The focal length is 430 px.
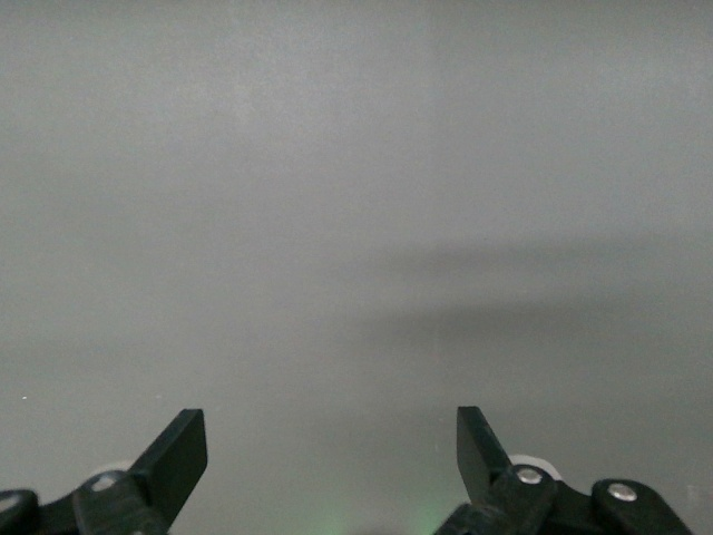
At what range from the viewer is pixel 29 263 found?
54.2cm

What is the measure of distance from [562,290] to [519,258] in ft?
0.229

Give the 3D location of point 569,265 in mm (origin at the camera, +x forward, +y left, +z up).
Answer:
(526, -257, 8)

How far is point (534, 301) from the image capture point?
53.9 cm

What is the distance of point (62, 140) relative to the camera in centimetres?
50.2

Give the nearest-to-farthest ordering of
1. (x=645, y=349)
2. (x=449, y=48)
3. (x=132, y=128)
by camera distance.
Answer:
(x=449, y=48)
(x=132, y=128)
(x=645, y=349)

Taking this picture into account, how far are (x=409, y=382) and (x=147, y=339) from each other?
0.351 meters

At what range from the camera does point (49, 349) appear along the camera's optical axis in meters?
0.573

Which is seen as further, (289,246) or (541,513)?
(289,246)

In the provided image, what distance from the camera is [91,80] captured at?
19.03 inches

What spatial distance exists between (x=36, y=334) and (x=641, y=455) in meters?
0.837

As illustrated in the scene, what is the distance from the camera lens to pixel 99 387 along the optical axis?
58.7 centimetres

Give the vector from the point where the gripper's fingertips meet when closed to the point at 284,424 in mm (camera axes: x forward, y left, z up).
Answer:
(432, 94, -148)

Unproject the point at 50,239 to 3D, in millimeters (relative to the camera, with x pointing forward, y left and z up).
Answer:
(533, 386, 41)

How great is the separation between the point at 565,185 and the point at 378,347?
11.78 inches

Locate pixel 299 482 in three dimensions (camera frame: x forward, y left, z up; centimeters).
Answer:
(62.1, 8.8, -30.3)

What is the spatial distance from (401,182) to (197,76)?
25.8 cm

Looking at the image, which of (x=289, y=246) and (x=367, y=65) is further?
(x=289, y=246)

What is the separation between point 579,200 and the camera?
50.5 centimetres

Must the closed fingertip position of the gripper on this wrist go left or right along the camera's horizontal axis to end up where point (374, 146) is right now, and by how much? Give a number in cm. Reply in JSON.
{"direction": "right", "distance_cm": 2.7}

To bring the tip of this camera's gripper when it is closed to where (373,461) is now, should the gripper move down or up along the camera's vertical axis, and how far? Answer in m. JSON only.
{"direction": "down", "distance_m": 0.205}

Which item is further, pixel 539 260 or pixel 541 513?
pixel 539 260

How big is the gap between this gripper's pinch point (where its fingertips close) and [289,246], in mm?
385

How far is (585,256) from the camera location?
0.523m

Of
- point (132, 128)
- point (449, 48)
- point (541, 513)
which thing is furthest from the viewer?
point (132, 128)

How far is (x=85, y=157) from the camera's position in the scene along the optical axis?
50.6cm

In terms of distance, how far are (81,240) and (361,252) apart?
1.142 ft
